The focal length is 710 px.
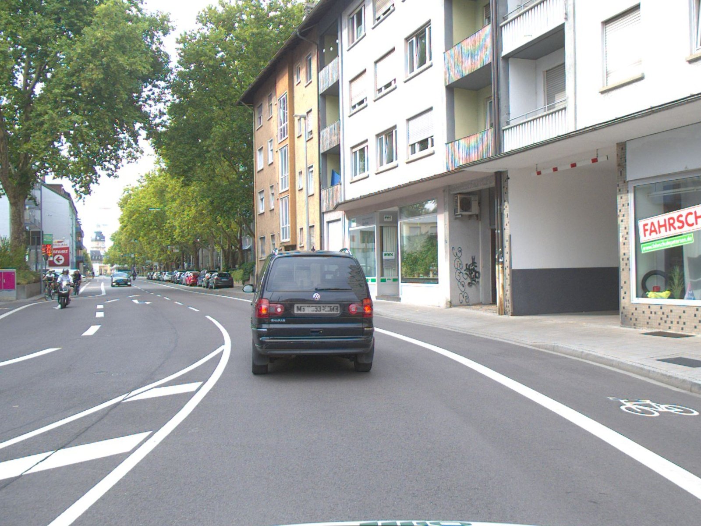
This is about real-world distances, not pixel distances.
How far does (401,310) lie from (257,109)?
2930 cm

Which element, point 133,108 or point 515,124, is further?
point 133,108

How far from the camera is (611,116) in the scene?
597 inches

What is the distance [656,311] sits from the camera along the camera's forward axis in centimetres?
1403

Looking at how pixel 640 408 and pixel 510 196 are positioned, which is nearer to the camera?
pixel 640 408

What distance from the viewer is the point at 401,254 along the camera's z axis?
26037 millimetres

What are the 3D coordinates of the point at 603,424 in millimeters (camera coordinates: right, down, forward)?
(2511, 1525, 6942)

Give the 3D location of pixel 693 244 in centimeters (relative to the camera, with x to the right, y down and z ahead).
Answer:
(698, -36, 1412)

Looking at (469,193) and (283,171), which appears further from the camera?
(283,171)

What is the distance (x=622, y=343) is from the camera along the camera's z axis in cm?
1232

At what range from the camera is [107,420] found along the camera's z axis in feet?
23.7

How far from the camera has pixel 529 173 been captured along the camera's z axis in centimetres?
1930

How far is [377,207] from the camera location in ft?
92.9

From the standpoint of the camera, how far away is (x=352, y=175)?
103 feet

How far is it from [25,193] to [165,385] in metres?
53.1

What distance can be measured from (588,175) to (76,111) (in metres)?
38.1

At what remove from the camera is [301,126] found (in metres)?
38.4

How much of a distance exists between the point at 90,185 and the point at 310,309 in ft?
208

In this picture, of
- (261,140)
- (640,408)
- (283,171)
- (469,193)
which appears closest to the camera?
(640,408)

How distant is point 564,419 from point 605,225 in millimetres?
14031

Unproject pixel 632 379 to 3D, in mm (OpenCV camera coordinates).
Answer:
(3924, 1543, 9705)

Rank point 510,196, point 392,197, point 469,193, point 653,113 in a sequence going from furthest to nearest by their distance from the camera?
point 392,197
point 469,193
point 510,196
point 653,113

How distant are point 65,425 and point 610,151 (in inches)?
532
